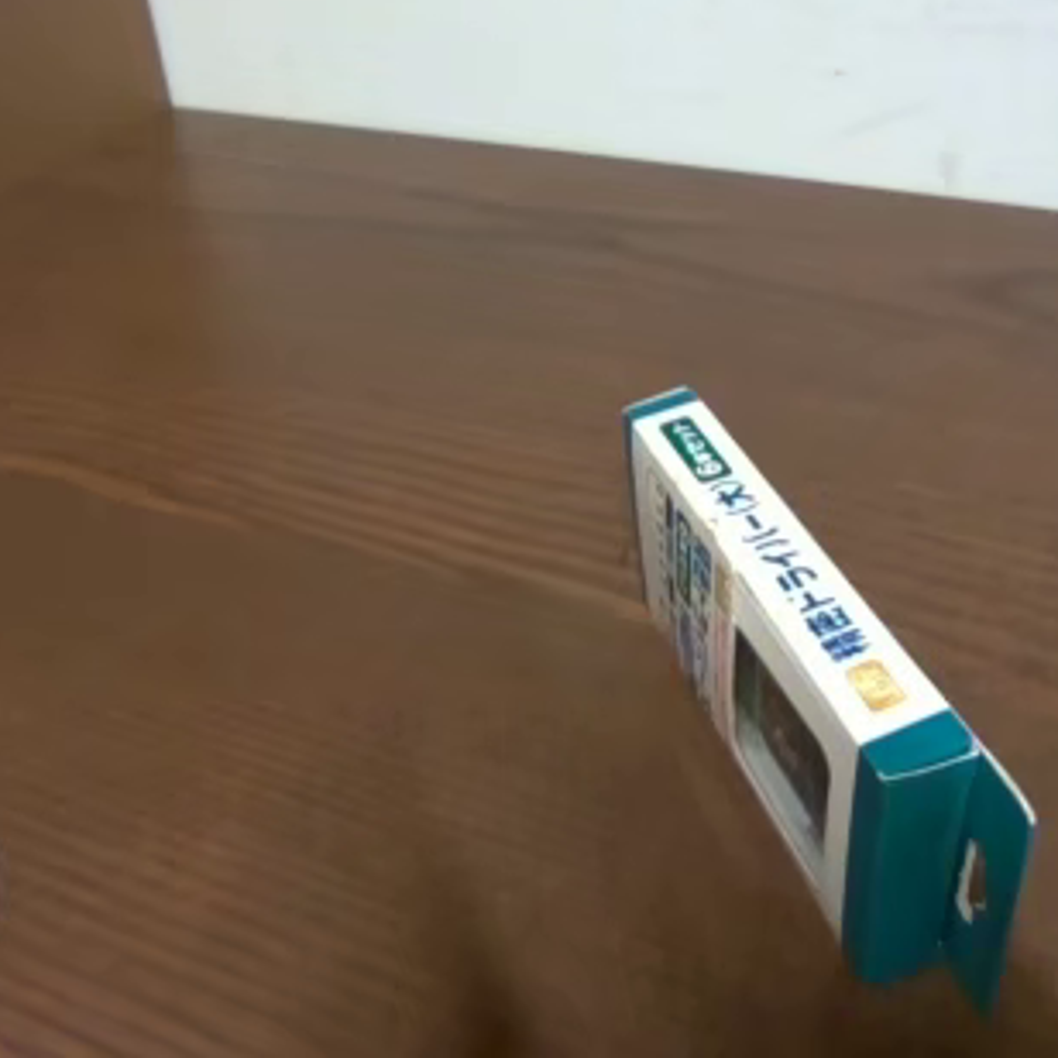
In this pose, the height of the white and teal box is 78 mm.
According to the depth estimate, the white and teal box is 212 mm from the camera.
